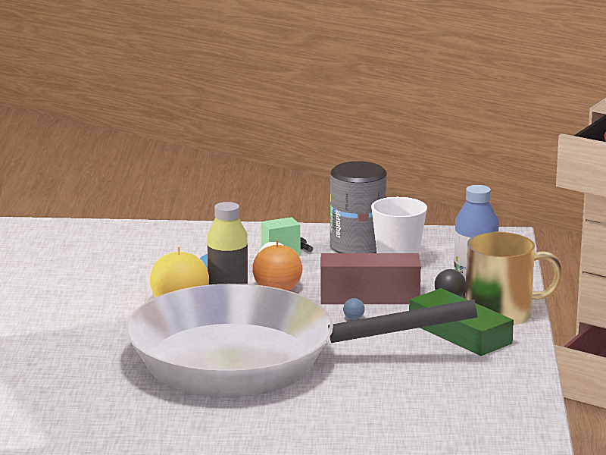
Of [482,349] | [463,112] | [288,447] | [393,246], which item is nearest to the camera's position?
[288,447]

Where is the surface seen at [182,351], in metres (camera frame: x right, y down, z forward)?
(-0.142, 0.145, 2.262)

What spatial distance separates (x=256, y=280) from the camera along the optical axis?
242.1 cm

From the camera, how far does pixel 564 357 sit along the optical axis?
406.1 centimetres

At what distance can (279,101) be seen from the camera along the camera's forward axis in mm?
5362

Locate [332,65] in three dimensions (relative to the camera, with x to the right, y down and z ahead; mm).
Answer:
(79, -438, 5228)

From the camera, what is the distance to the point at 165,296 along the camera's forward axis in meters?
2.312

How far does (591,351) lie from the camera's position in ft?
13.917

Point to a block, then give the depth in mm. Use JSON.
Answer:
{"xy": [282, 233], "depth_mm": 2520}

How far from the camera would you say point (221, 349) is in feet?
7.437

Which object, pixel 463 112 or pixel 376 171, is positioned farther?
pixel 463 112

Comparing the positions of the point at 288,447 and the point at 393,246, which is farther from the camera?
the point at 393,246

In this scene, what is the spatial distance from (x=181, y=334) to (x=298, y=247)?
0.951ft

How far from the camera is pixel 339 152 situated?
530.6cm

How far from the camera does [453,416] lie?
2120mm

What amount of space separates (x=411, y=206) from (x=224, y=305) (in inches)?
12.47

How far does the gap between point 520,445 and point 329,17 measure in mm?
3228

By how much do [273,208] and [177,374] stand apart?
299.0cm
